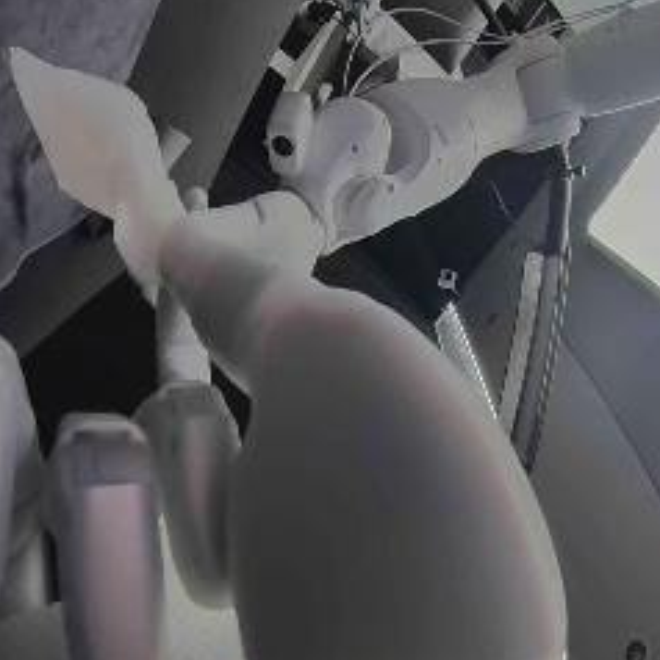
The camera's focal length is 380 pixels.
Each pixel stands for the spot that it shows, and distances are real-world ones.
The estimated distance from pixel (12, 298) to pixel (500, 242) is 293.1 centimetres.
The estimated distance from pixel (26, 181) to pixel (56, 9) is 10.8 centimetres.
The estimated distance from pixel (470, 12) to pixel (447, 331) is 178.2 centimetres.
